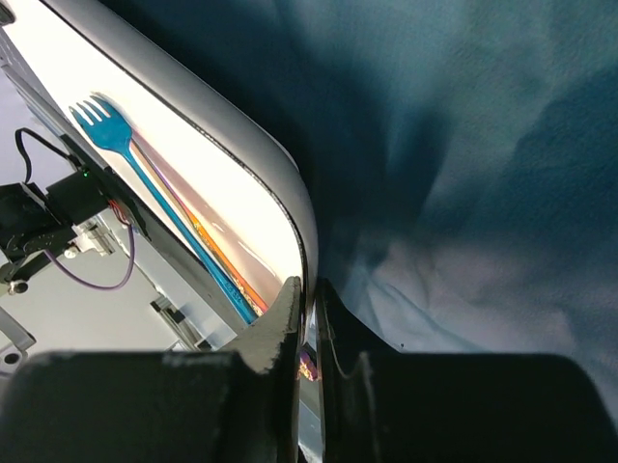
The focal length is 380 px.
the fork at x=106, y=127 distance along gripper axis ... 114 mm.
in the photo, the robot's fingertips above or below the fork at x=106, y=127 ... Below.
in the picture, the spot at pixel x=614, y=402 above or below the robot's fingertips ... Below.
